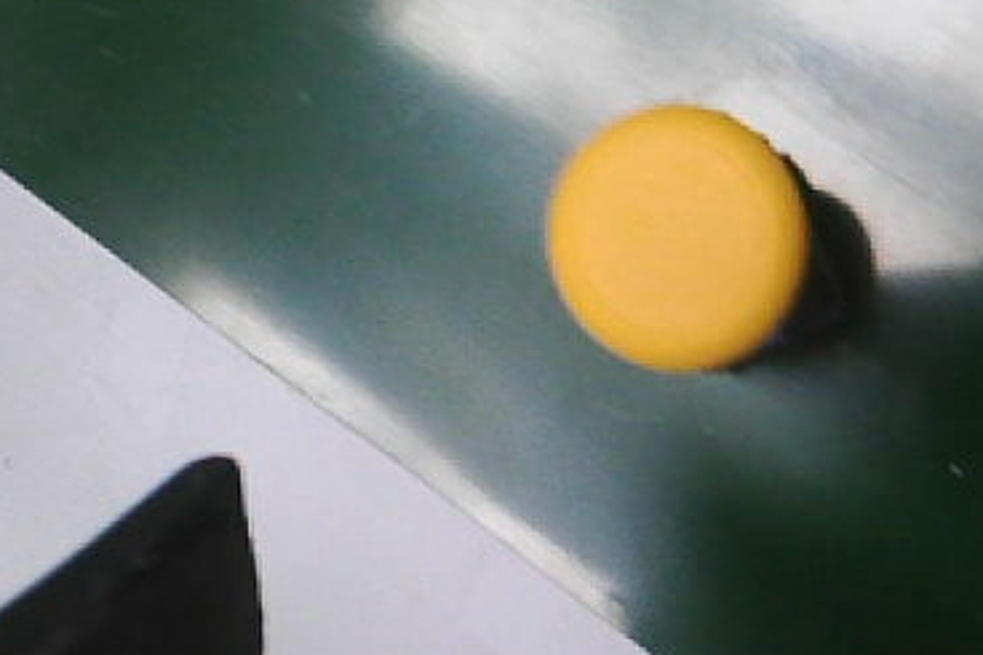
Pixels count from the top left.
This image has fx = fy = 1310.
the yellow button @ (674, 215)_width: 34 millimetres
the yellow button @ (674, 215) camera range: 166 millimetres
